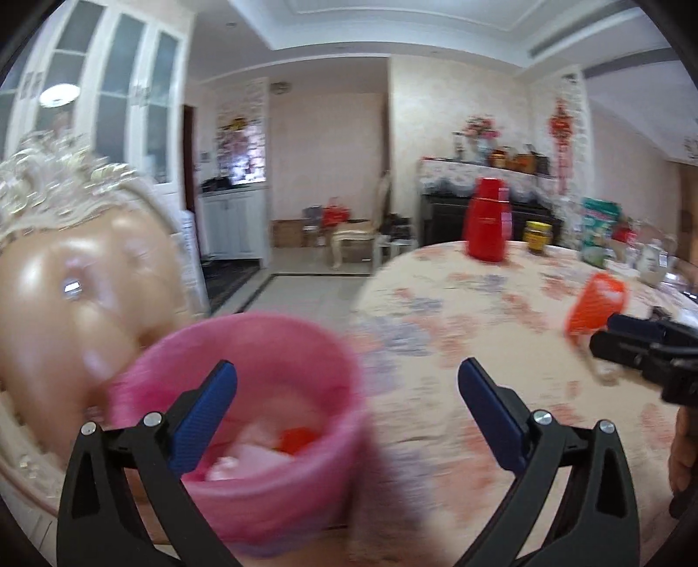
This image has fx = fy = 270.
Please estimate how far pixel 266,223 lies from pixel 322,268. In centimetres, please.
91.2 cm
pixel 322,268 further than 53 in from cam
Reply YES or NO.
YES
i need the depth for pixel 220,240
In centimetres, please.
303.1 cm
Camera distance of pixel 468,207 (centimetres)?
223.4 cm
